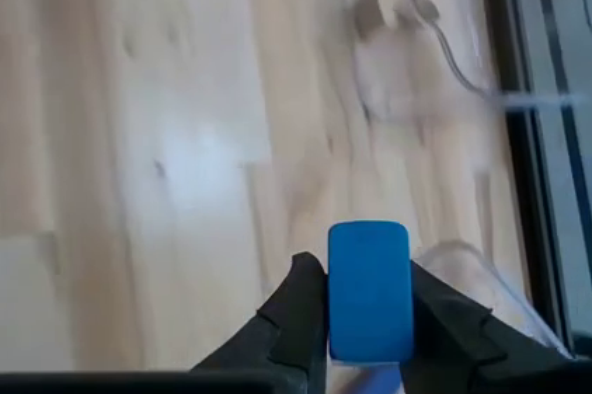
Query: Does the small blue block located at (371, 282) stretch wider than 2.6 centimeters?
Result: nope
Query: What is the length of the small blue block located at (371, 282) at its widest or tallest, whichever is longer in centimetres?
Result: 2.6 centimeters
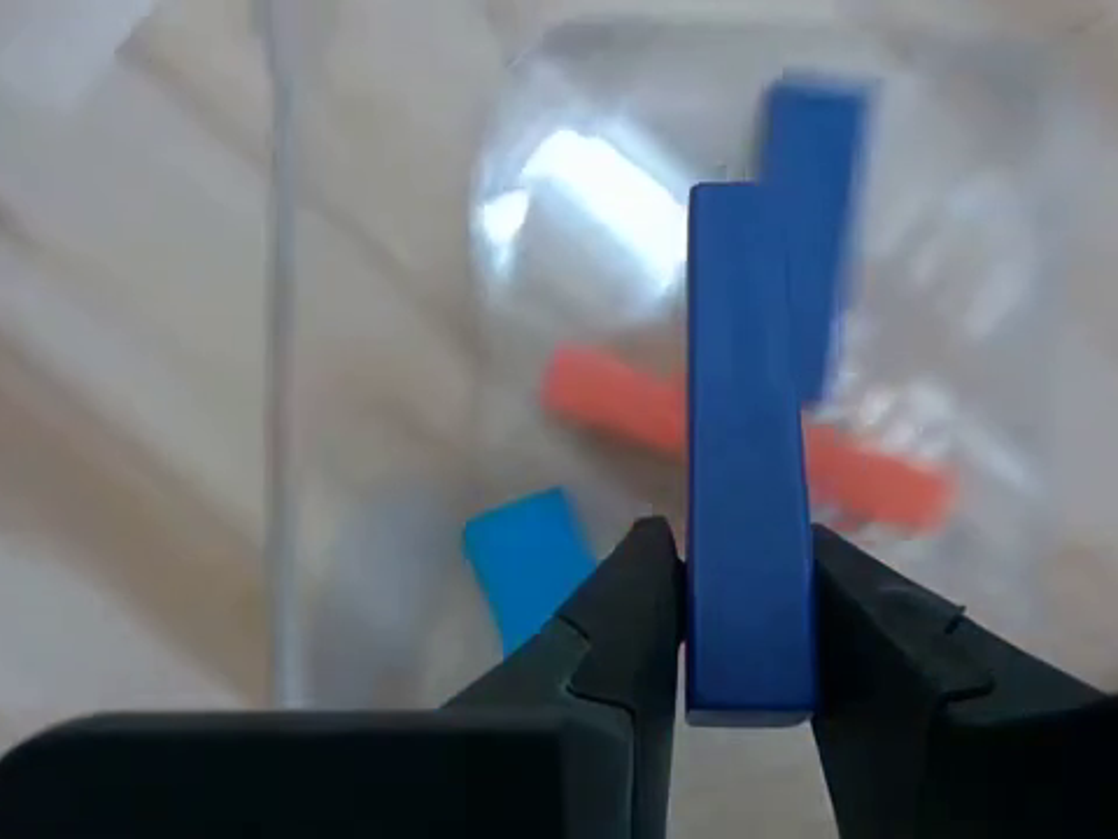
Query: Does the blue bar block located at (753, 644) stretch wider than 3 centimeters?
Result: nope
